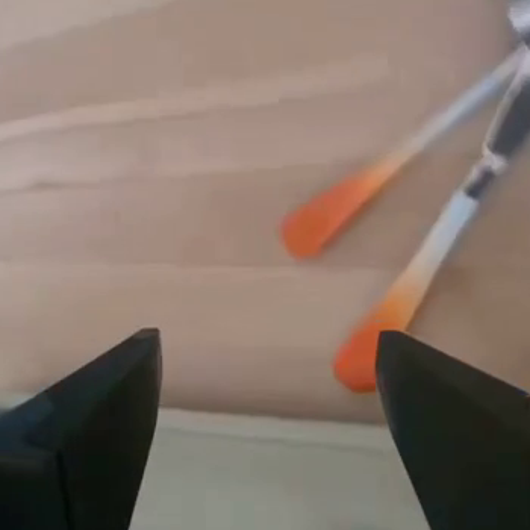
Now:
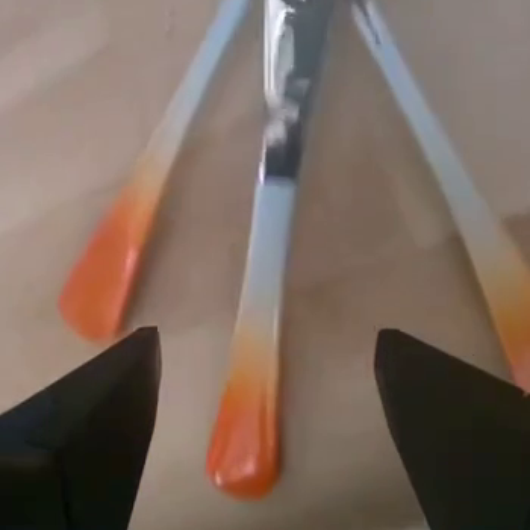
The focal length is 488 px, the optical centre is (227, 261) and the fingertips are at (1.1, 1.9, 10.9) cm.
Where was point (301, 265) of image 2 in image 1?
[459, 254]
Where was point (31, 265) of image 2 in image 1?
[272, 195]
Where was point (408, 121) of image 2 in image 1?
out of view
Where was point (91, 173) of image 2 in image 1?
[343, 153]
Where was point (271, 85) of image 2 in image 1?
[488, 140]
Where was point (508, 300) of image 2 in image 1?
out of view
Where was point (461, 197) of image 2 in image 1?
out of view
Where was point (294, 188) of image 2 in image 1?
[476, 206]
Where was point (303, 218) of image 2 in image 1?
[474, 226]
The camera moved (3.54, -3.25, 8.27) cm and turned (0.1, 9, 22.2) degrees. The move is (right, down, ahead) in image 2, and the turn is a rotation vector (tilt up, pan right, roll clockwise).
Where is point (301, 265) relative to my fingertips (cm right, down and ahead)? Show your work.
Match in image 1: (459, 254)
Lens distortion: small
With the camera's turn undone = (459, 254) rotated by (-0.1, -9, -22.2) degrees = (354, 187)
Disparity in y = 187 − 265 = -78 px
Pixels from centre = 187 − 261 = -74 px
Depth = (focal length × move down − pixels from centre × move ahead) ÷ disparity = (488 × (-3.25) − (-74) × 8.27) ÷ (-78) = (-1586 − (-611.98)) ÷ (-78) = -974.02 ÷ (-78) = 12.5 cm
Right of the camera = (x − centre x) × depth ÷ focal length = (301 − 227) × 12.5 ÷ 488 = 1.9 cm
Down from the camera = (y − centre y) × depth ÷ focal length = (265 − 261) × 12.5 ÷ 488 = 0.1 cm
From the fingertips = (right, down, depth) − fingertips = (1.9, 0.1, 12.5) − (1.1, 1.9, 10.9) = (0.8, -1.8, 1.6) cm
If I closed now, would that point be between the fingertips? no
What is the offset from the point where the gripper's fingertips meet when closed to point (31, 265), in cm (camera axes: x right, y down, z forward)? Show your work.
Match in image 1: (272, 195)
Lens distortion: small
With the camera's turn undone = (272, 195) rotated by (-0.1, -9, -22.2) degrees = (169, 198)
Disparity in x = 169 − 31 = 138 px
Pixels from centre = 169 − 227 = -58 px
Depth = (focal length × move right − pixels from centre × move ahead) ÷ disparity = (488 × 3.54 − (-58) × 8.27) ÷ 138 = (1727.52 − (-479.66)) ÷ 138 = 2207.18 ÷ 138 = 16.0 cm
Right of the camera = (x − centre x) × depth ÷ focal length = (31 − 227) × 16.0 ÷ 488 = -6.4 cm
Down from the camera = (y − centre y) × depth ÷ focal length = (265 − 261) × 16.0 ÷ 488 = 0.1 cm
From the fingertips = (right, down, depth) − fingertips = (-6.4, 0.1, 16.0) − (1.1, 1.9, 10.9) = (-7.5, -1.8, 5.1) cm
If I closed now, would that point be between the fingertips? no
